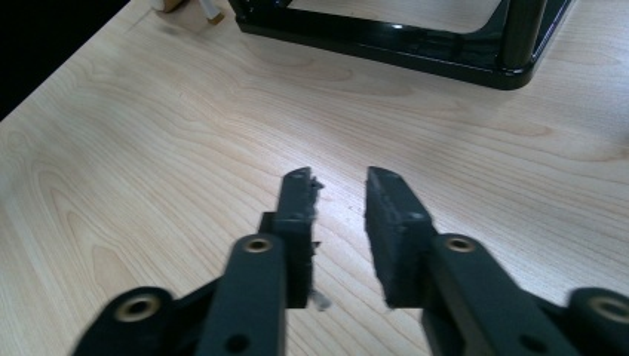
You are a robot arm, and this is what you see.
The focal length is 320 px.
Guess how far the spot at pixel column 577, row 22 is from the lens.
Answer: 20.2 cm
Guess how far the spot at pixel column 499, row 181 is from the lens.
Answer: 17.2 cm
Camera distance of the spot at pixel column 71, row 294?
Answer: 23.7 cm
camera to the spot at pixel column 554, row 166 distance pls
Answer: 16.6 cm
Estimate the camera's range to the spot at pixel column 606, row 63.
Answer: 18.3 cm
Quick check: how far is the spot at pixel column 71, row 294 from the spot at pixel column 554, row 166?
Answer: 32.6 cm
Which sits in front relative to the camera, the spot at pixel column 374, row 220 or the spot at pixel column 478, row 254?
Answer: the spot at pixel column 478, row 254
